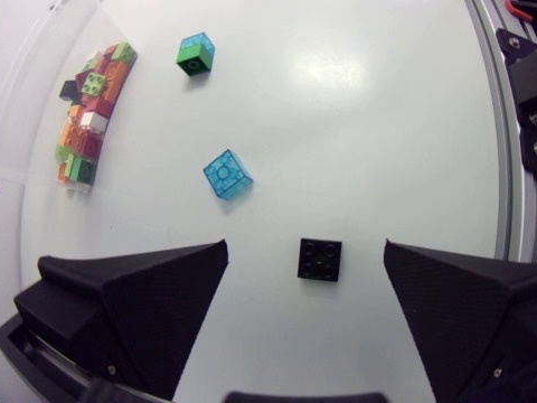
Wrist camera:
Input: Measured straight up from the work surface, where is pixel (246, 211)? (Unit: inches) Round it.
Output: 0 inches
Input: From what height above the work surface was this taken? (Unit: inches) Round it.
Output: 8 inches
